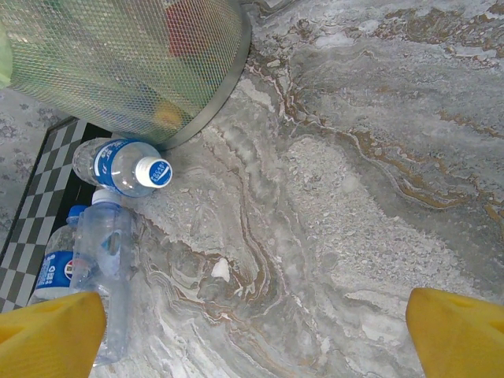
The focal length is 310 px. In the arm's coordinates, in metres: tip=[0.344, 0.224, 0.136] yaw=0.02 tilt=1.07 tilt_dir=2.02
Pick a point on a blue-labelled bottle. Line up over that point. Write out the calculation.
Blue-labelled bottle: pixel (126, 166)
Going straight down, the gripper lands at: (379, 323)
Error right in the image ≈ -0.199 m
Error up in the image ≈ 0.153 m
Image right, in the arm's axes = (cos(yaw), sin(yaw)) = (cos(0.02), sin(0.02)) = (1.000, 0.020)
Image up, in the arm's axes = (-sin(yaw), cos(yaw)) = (-0.020, 1.000)
Move = error right · image right + error up · image up = -0.199 · (1.000, 0.020) + 0.153 · (-0.020, 1.000) = (-0.202, 0.149) m
Goal = tip + move = (0.344, 0.224) + (-0.202, 0.149) = (0.142, 0.373) m
Length of the move = √((-0.202)² + 0.149²) = 0.251 m
Already lined up (within 0.02 m)? 0.251 ≥ 0.02, so no
